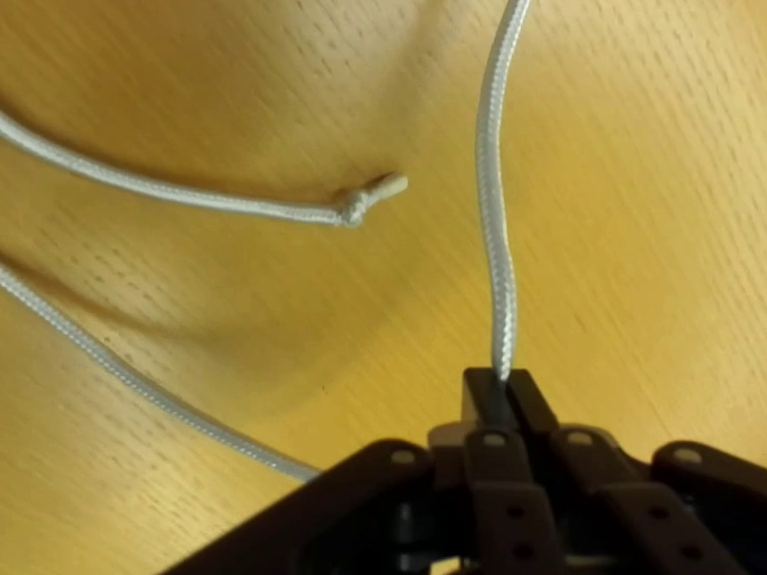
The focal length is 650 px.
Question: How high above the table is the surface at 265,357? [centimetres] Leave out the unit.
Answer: 0.0

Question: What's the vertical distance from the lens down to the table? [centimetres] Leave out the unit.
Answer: 23.1

